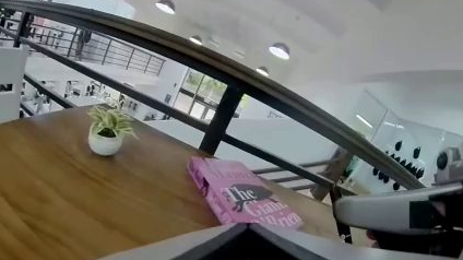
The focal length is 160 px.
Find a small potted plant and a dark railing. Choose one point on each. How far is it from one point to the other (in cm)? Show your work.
Small potted plant: at (110, 126), depth ≈ 23.7 cm
Dark railing: at (241, 81), depth ≈ 49.4 cm
Difference across the image ≈ 27.5 cm
Depth difference = 49.4 − 23.7 = 25.7 cm
Straight-line distance = √(difference across the image² + depth difference²) = √(27.5² + 25.7²) = 37.6 cm
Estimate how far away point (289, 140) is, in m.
2.03
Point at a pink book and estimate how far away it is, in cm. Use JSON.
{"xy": [235, 193], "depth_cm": 30.5}
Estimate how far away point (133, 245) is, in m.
0.15
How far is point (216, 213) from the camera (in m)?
0.26
